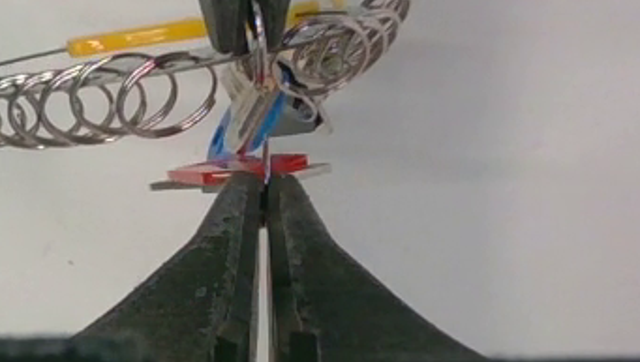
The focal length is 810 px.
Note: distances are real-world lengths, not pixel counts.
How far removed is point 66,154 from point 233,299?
223 millimetres

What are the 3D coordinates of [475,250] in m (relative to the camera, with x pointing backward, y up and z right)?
(-0.373, -0.030, 0.069)

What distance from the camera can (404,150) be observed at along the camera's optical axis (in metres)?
0.356

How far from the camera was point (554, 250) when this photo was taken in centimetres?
39.1

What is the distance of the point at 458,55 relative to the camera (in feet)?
1.196

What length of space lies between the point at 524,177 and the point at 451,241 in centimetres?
4.9

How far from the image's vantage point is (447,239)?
367 millimetres

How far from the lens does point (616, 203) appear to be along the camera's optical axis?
0.406 m

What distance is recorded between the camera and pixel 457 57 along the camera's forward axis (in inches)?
14.33

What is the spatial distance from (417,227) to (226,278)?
26.9 centimetres

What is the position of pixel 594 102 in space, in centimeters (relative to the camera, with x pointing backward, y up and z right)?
(-39.7, 3.9, 13.2)

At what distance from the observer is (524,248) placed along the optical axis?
384 millimetres

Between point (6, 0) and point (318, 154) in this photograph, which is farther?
point (318, 154)

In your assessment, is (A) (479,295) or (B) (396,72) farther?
(A) (479,295)

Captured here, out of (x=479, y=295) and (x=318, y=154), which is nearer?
(x=318, y=154)

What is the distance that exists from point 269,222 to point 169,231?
20.1 cm

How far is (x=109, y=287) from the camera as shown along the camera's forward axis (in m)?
0.307

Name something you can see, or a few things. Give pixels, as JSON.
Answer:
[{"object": "blue key", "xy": [248, 124]}, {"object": "yellow key", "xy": [136, 36]}, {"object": "red key", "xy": [213, 171]}]
